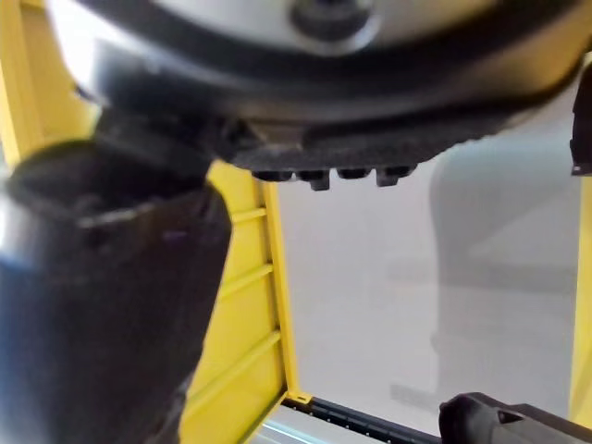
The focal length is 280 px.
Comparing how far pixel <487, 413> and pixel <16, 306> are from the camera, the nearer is pixel <16, 306>.
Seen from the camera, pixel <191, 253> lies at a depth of 6.7 cm.
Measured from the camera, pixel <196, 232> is 6.4 cm away.
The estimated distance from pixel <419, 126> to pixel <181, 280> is 6.7 cm.
